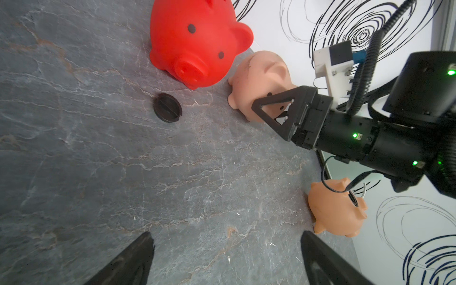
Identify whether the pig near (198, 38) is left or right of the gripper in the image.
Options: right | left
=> left
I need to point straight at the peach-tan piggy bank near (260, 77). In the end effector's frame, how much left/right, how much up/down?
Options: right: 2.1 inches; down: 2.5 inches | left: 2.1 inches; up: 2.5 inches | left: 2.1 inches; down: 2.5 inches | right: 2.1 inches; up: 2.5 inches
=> right: 2.1 inches; up: 2.5 inches
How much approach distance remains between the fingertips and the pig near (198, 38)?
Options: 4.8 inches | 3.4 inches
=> 4.8 inches
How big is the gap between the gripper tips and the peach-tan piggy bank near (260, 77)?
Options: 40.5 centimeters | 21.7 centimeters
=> 21.7 centimeters
